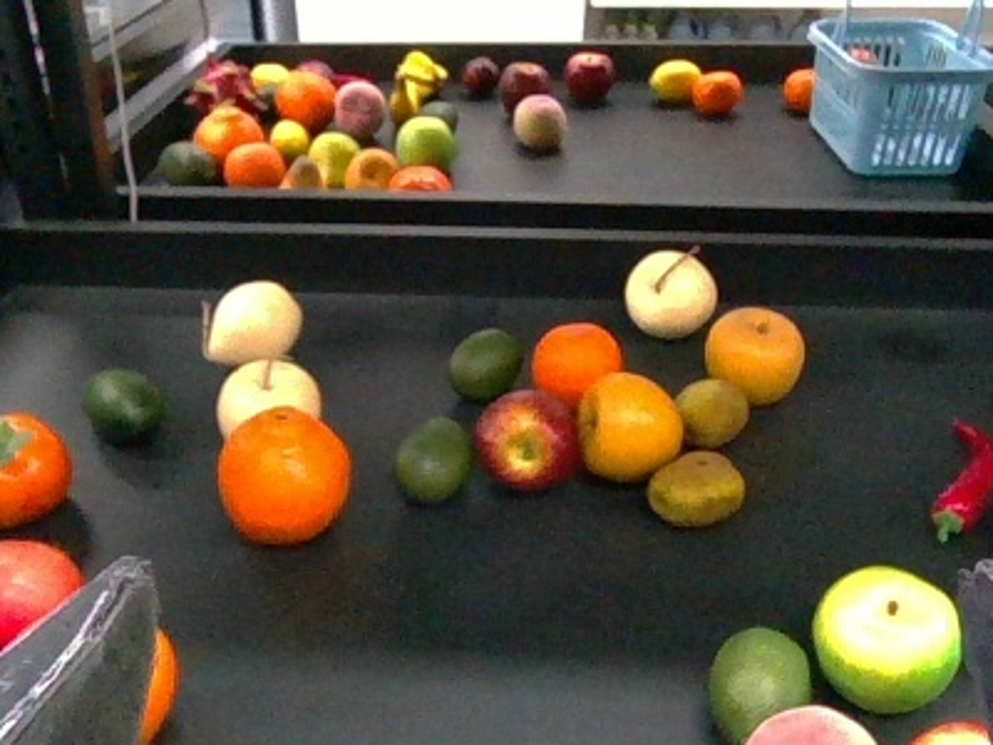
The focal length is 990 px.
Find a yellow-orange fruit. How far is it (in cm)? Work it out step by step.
Location: (631, 423)
Edge pixels: (630, 373), (630, 483)
Apparent span = 483 - 373 = 110 px
True span: about 8.6 cm
Distance = focal length * true span / apparent span = 990 * 8.6 / 110 = 77.4 cm
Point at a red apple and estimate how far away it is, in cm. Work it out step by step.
Location: (525, 440)
Edge pixels: (475, 440), (577, 440)
Apparent span = 577 - 475 = 102 px
True span: about 7.8 cm
Distance = focal length * true span / apparent span = 990 * 7.8 / 102 = 75.7 cm
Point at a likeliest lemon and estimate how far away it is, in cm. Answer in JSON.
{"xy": [673, 83], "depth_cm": 166.7}
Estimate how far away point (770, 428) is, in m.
0.846
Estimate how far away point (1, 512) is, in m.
0.713
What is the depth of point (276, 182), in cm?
127.3
